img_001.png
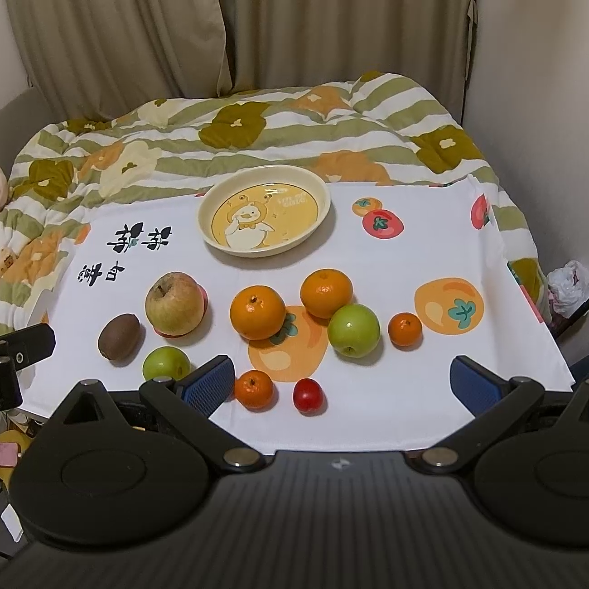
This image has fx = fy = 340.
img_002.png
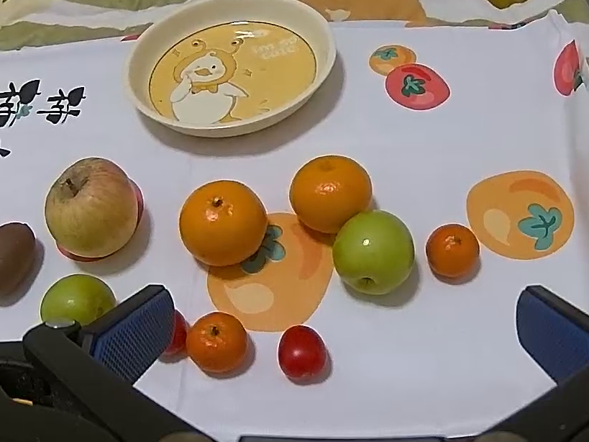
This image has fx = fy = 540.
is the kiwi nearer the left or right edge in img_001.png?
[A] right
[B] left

B

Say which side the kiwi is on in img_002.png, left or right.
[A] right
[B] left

B

